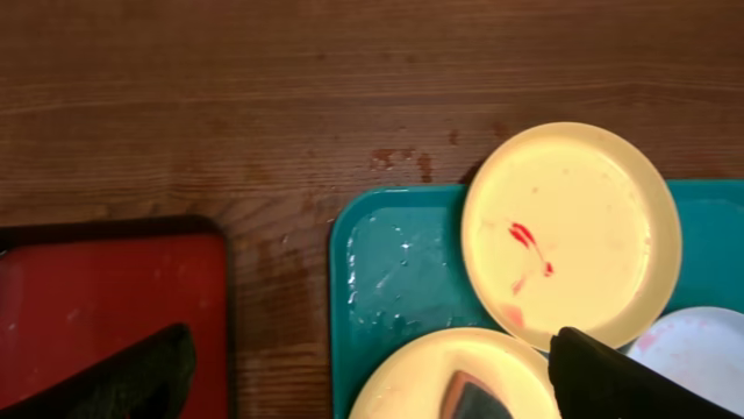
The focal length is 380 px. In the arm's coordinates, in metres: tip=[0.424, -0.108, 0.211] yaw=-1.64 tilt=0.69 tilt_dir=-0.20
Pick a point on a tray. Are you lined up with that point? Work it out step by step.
Tray: at (401, 291)
Spot straight below the gripper: (344, 312)
Gap right in the picture ≈ 0.046 m
Gap up in the picture ≈ 0.016 m
Picture right, in the arm's axes = (cos(yaw), sin(yaw)) = (cos(-1.64), sin(-1.64)) = (-0.069, -0.998)
Picture up, in the arm's axes = (-sin(yaw), cos(yaw)) = (0.998, -0.069)
Move = gap right × picture right + gap up × picture up = 0.046 × (-0.069, -0.998) + 0.016 × (0.998, -0.069) = (0.013, -0.047) m
Goal = tip + move = (0.424, -0.108) + (0.013, -0.047) = (0.437, -0.155) m
Distance to move = √(0.013² + (-0.047)²) = 0.049 m
Lined up (within 0.02 m)? 0.049 ≥ 0.02, so no
